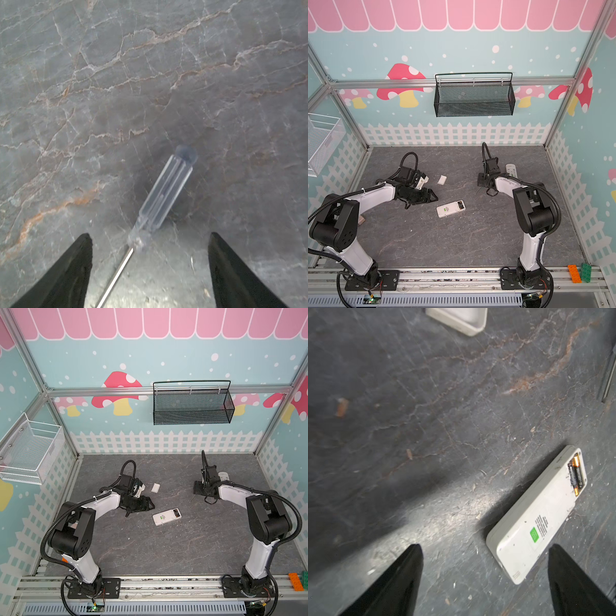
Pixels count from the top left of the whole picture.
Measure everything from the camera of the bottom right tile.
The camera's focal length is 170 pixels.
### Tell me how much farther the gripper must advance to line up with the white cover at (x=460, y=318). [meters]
0.072 m.

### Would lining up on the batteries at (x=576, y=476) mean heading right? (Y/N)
Y.

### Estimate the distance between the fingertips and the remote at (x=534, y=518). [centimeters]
7.6 cm.

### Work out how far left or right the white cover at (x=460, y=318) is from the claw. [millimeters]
13 mm to the left.

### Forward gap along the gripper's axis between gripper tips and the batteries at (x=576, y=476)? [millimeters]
100 mm.

